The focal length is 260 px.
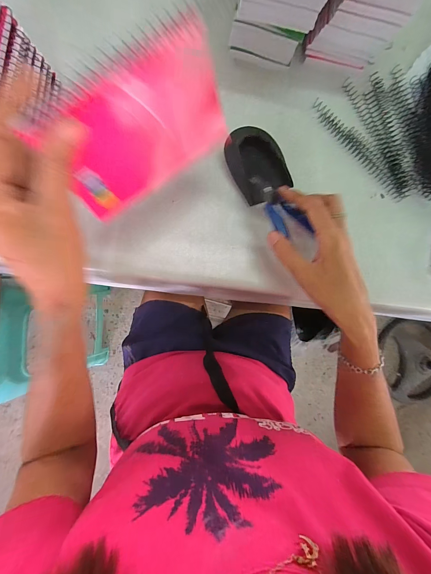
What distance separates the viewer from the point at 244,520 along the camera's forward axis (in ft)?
0.637

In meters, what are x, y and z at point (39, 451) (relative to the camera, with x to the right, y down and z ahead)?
(-0.176, 0.165, 0.265)

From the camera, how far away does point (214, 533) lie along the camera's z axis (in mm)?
182

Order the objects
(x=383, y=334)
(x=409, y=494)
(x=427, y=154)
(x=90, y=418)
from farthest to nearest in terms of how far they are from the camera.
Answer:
(x=383, y=334), (x=427, y=154), (x=90, y=418), (x=409, y=494)

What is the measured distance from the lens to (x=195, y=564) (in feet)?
0.531

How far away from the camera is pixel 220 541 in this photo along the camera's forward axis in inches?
6.93

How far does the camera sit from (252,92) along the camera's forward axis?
34.0cm

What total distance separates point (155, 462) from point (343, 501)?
0.157m

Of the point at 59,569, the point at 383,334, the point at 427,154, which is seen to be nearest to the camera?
the point at 59,569

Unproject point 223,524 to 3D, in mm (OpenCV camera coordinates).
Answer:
(6, 171, 190)

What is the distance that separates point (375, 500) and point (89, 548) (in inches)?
8.17

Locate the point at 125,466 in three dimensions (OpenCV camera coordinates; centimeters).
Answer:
(-8.0, 16.1, 23.6)

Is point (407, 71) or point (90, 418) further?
point (407, 71)

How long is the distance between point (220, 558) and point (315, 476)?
11.0cm

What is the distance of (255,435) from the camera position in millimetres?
272

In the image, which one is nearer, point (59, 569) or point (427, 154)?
point (59, 569)

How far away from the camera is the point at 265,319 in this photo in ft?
1.707

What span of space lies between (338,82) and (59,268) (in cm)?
41.2

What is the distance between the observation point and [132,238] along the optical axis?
31.7cm

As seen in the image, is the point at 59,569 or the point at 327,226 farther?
the point at 327,226

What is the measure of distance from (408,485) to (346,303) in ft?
0.568

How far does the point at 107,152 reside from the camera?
0.190m

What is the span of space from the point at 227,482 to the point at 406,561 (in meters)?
0.126
